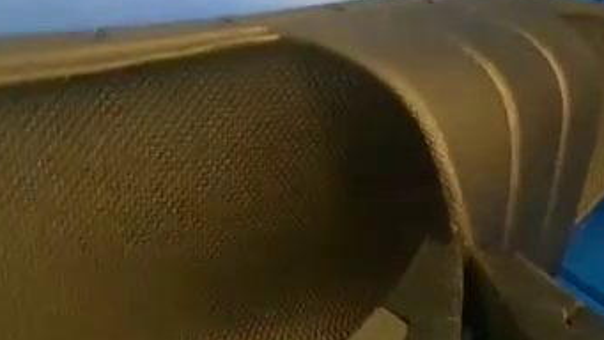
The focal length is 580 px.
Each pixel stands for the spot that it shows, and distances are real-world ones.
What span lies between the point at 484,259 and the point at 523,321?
2.1 centimetres

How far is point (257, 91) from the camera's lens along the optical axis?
0.423ft

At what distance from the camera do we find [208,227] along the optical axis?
142 millimetres

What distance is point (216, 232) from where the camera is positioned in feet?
0.470

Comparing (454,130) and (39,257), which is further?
(39,257)

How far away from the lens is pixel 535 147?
0.122 metres

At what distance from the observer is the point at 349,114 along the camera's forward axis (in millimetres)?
135

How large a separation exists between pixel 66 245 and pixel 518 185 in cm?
9.8

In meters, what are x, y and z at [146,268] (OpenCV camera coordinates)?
(-0.035, 0.023, 0.142)

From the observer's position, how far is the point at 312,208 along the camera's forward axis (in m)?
0.147

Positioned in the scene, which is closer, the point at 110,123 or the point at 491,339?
the point at 491,339

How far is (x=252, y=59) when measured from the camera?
0.418ft

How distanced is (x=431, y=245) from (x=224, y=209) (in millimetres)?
60

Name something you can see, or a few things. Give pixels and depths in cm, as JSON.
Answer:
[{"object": "black slide", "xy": [193, 170], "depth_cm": 13.4}]

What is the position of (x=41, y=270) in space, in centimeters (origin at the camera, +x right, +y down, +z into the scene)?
(-5.5, 2.1, 13.6)

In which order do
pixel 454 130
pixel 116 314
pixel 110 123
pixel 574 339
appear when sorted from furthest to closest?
1. pixel 116 314
2. pixel 110 123
3. pixel 454 130
4. pixel 574 339

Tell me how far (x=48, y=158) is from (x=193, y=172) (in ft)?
0.092

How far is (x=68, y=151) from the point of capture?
125 millimetres
